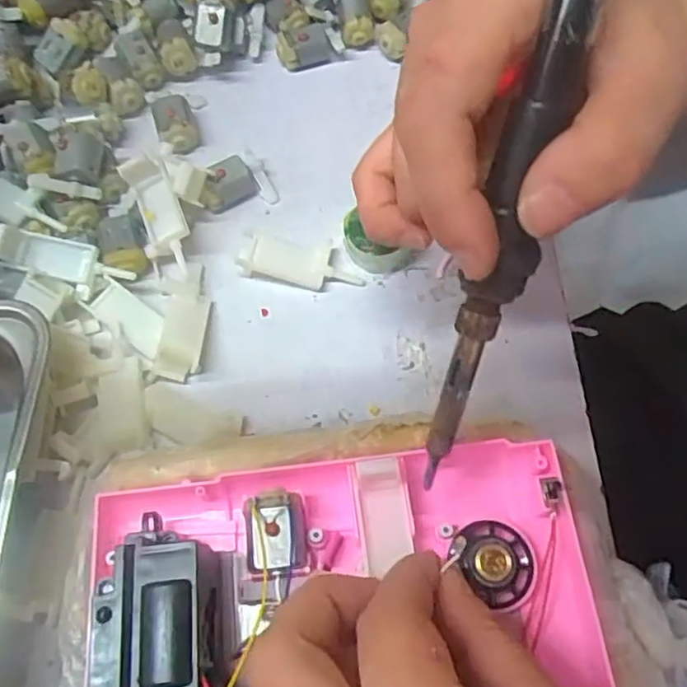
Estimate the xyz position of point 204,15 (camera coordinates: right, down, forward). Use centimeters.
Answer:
(-7.1, -16.9, 33.5)

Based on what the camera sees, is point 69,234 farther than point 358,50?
No

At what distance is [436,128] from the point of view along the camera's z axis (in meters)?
0.162

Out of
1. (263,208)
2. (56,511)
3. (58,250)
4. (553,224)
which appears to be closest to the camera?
(553,224)

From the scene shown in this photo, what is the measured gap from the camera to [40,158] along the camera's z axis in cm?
30.5

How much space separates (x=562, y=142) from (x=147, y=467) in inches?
6.83

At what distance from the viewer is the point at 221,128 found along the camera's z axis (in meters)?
0.349

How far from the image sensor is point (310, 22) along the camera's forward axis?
363 millimetres

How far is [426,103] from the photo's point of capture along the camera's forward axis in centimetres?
16.2

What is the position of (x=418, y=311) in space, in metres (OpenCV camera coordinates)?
(0.035, -0.015, 0.302)

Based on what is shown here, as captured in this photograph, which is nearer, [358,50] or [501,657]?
[501,657]

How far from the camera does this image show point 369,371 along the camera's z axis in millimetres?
293

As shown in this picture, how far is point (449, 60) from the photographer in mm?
162

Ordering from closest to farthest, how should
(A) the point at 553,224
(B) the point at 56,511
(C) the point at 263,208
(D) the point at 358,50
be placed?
(A) the point at 553,224 < (B) the point at 56,511 < (C) the point at 263,208 < (D) the point at 358,50

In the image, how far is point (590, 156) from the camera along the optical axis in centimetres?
16.2

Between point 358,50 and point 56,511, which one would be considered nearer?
point 56,511

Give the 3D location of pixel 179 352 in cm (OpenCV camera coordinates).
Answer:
(-7.1, 0.4, 28.3)

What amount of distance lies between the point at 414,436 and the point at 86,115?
234 millimetres

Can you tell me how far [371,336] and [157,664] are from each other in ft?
0.538

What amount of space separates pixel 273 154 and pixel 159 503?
19.4 cm

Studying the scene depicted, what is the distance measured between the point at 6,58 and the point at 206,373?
0.186 meters

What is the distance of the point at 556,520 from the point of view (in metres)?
0.222
